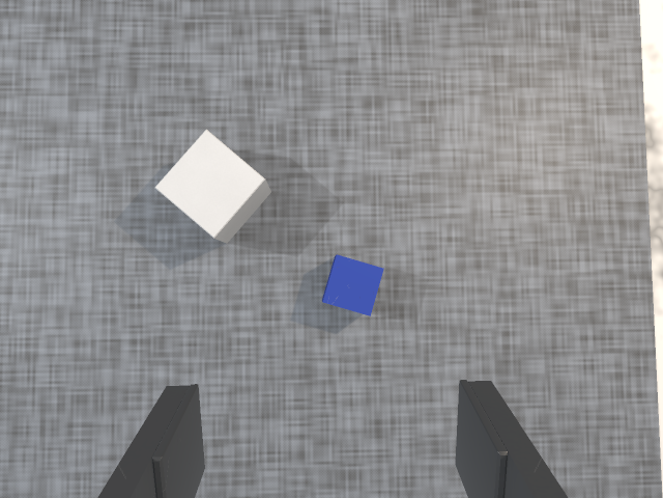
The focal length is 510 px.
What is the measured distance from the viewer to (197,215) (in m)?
0.261

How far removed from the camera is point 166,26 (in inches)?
12.07

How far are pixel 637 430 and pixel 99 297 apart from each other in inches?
12.82

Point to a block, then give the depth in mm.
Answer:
(352, 284), 275 mm

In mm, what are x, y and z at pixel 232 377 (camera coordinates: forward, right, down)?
(296, -57, 74)

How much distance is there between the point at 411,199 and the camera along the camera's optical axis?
30.6 centimetres

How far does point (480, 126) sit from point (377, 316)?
131mm

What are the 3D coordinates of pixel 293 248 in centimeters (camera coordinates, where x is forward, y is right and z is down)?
(30.2, -2.2, 0.0)

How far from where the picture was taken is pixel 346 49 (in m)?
0.310

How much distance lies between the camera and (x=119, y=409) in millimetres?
293

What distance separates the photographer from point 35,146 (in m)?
0.300

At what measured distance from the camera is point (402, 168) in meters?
0.307

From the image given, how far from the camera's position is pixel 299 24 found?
310 mm

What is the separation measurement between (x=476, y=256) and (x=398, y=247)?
1.85 inches

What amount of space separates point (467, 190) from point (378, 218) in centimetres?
5.6
